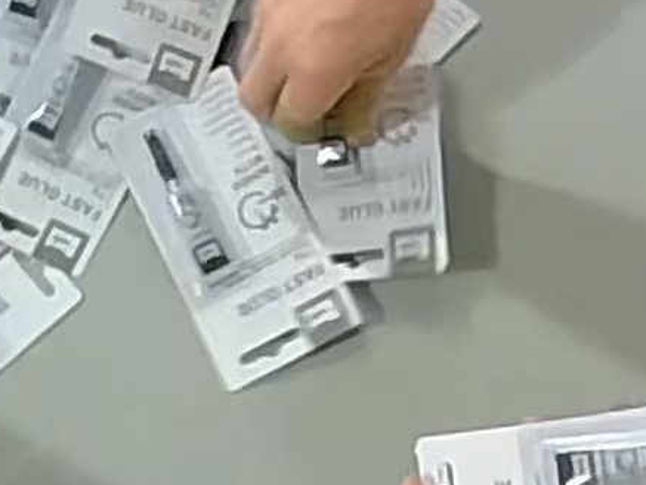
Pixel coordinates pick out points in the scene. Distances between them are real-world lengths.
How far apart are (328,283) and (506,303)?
0.092m

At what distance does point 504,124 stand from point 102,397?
0.842 ft

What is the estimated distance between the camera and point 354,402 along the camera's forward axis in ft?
1.891

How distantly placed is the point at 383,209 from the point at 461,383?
0.097 metres

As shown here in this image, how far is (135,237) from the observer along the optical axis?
1.978 feet

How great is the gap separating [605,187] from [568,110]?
0.048 m

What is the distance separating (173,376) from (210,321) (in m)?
0.034

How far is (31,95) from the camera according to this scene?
1.984 feet

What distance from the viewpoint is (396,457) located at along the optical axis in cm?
56.7

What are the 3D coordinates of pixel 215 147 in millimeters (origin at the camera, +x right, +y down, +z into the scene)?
(-58, -51, 603)

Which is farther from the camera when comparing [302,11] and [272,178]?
[272,178]

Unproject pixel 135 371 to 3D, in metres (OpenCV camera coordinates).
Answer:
(-0.097, 0.066, 0.579)

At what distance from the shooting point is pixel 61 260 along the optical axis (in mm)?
600

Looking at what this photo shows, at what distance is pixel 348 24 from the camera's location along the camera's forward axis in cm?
51.7

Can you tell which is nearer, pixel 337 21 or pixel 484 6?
pixel 337 21

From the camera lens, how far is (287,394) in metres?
0.576

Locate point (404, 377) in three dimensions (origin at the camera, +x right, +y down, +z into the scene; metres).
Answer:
(0.041, 0.069, 0.580)

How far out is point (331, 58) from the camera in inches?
20.57

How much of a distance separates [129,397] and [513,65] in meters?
0.274

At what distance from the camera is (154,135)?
604 mm
